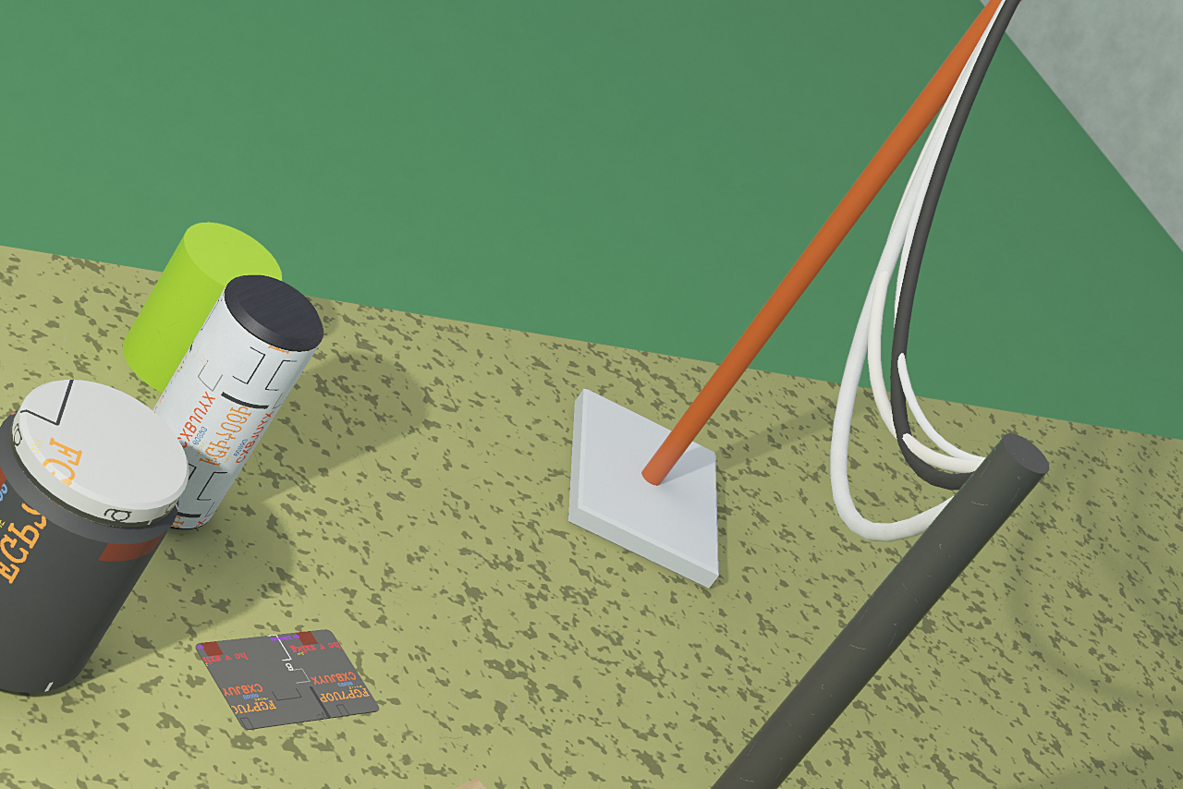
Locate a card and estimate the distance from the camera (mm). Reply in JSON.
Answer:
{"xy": [286, 678], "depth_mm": 1240}

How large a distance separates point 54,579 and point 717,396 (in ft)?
1.655

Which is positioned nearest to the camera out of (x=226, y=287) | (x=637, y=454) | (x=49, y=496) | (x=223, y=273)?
(x=49, y=496)

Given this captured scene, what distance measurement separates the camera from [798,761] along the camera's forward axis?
3.835 ft

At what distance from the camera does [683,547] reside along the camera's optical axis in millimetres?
1488

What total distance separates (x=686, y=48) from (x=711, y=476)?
2.246 meters

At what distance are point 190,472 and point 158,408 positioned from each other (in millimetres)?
36

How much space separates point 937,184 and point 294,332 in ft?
1.130

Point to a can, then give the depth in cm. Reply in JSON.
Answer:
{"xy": [236, 384], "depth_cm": 122.3}

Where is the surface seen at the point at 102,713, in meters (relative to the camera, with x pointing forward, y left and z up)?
(1.157, 0.223, -0.146)

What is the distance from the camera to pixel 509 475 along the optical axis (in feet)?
4.844

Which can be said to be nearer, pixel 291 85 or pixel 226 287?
pixel 226 287

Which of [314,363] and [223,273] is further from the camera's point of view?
[314,363]

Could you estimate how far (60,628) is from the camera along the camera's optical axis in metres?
1.111

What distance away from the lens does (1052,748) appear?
1568 mm

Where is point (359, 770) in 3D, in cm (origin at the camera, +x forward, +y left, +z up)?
(122.0, 11.1, -18.1)

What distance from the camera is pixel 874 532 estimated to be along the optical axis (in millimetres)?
1177

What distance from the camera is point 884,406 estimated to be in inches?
48.77

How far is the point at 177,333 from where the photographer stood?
1.340m
